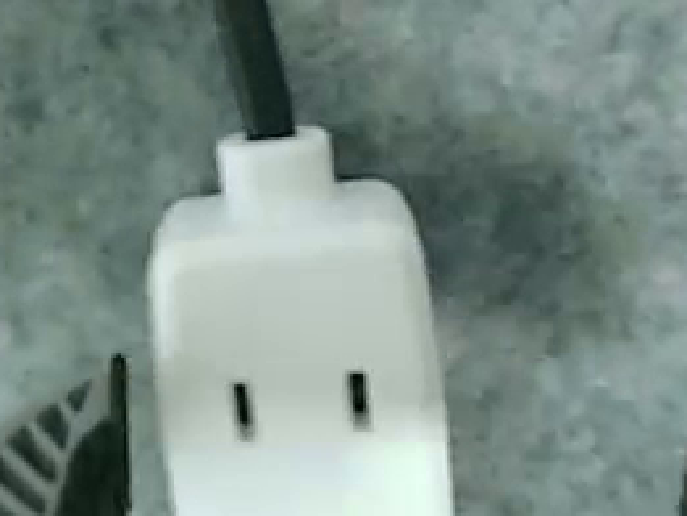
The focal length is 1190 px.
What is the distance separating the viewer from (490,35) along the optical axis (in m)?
0.12

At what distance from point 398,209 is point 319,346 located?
0.052 feet

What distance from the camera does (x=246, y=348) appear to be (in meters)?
0.12

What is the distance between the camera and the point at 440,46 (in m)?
0.12

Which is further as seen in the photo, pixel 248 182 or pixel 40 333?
pixel 40 333

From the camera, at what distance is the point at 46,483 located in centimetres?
10.4

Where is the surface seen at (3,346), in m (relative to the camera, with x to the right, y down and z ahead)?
(-0.041, 0.011, 0.141)

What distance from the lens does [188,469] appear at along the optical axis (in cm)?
12.3

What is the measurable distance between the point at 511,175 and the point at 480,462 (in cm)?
3.8

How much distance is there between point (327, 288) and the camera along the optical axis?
11.7 centimetres

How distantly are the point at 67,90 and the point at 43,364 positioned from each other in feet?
0.12

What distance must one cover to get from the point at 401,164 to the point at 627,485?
0.05 meters

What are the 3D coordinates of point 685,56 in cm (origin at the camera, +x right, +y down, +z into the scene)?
(3.5, -2.1, 12.5)

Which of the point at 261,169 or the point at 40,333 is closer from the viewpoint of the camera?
the point at 261,169

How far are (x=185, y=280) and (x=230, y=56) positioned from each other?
0.95 inches

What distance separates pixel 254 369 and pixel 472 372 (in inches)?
1.30

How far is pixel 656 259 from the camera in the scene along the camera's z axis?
0.14m

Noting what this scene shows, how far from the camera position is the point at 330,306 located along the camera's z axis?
0.12 meters

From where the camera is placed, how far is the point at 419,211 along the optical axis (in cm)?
13.3

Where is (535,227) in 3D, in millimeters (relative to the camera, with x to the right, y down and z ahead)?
(21, -3, 134)
